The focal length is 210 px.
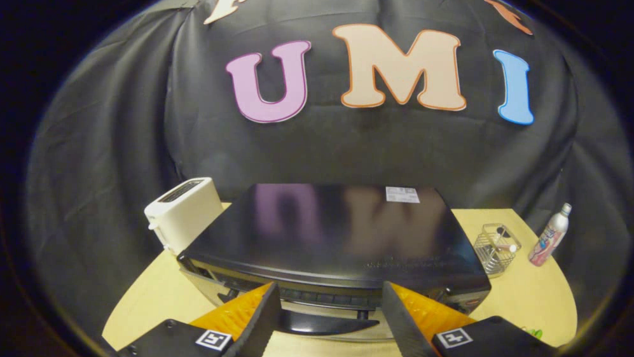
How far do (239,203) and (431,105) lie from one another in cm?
56.4

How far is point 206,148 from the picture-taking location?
77.8 cm

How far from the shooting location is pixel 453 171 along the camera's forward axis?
1.880 ft

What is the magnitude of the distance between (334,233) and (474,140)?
23.00 inches

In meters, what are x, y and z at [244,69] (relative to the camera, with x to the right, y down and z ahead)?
(-0.248, -0.426, 0.580)

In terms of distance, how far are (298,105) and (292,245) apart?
1.742 ft

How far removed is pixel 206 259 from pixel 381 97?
586 millimetres

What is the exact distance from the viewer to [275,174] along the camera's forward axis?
2.516ft

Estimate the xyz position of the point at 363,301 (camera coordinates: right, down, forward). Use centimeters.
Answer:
(3.9, 12.2, 14.9)

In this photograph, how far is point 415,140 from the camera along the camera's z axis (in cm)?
57.0

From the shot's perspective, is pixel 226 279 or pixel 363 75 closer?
pixel 226 279

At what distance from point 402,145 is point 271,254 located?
1.767ft

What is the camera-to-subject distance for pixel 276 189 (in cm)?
35.2

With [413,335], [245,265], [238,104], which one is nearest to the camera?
[413,335]

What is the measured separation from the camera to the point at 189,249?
21.4cm

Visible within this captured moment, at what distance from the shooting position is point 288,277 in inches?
6.50

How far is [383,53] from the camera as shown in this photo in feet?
1.498

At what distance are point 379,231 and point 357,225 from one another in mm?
28

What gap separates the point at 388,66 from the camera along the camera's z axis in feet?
1.561

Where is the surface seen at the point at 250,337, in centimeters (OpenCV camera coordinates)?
(-3.4, 8.2, 6.5)

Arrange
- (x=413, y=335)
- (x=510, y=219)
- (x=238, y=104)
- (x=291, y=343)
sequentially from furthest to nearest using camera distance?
(x=238, y=104)
(x=510, y=219)
(x=291, y=343)
(x=413, y=335)

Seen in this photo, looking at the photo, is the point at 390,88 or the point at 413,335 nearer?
the point at 413,335

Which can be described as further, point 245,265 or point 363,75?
point 363,75
